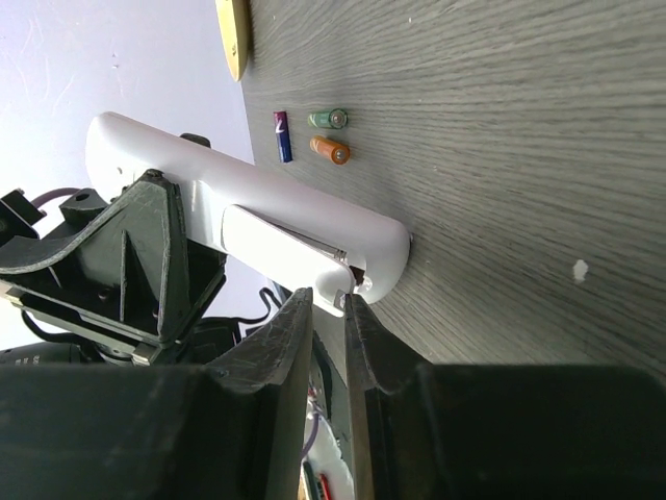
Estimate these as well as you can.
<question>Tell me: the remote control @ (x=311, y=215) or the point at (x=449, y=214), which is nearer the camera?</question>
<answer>The point at (x=449, y=214)</answer>
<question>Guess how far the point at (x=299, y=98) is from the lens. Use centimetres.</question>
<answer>Approximately 29.0cm</answer>
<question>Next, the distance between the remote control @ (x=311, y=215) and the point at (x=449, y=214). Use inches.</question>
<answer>Approximately 2.0in</answer>
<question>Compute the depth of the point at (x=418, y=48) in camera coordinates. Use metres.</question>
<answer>Approximately 0.131m</answer>
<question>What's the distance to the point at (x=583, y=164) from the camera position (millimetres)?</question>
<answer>Approximately 82mm</answer>
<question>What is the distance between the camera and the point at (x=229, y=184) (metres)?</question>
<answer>Approximately 0.158m</answer>
